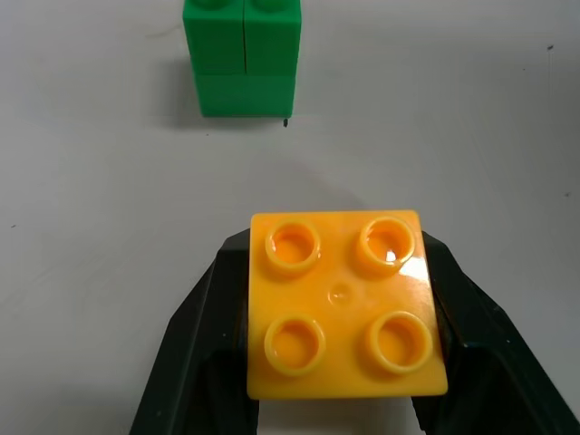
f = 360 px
**Question:** Roughly how far is the surface at (435, 333) from the green cube @ (239, 54) in the actual scene? (Unit: centimeters)
Write "missing" for anything that's not in the picture.
**Answer:** 8.8 cm

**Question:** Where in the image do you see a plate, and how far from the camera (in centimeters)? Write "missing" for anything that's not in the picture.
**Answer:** missing

